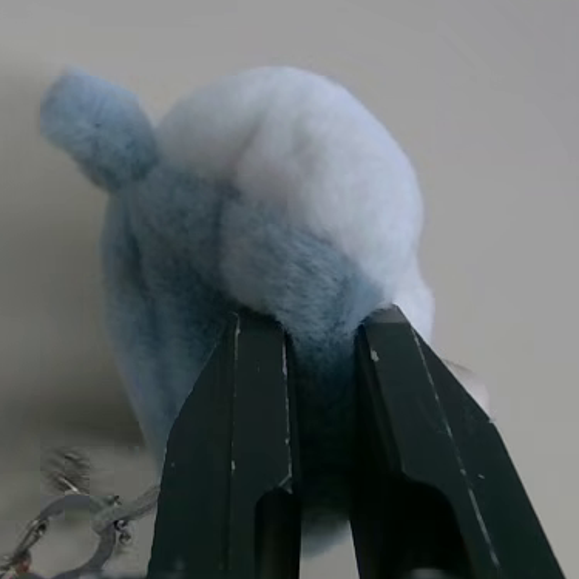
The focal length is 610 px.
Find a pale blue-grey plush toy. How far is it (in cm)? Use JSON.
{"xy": [270, 201], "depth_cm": 8.2}
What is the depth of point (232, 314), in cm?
7.9
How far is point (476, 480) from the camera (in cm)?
6.2
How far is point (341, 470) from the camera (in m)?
0.077
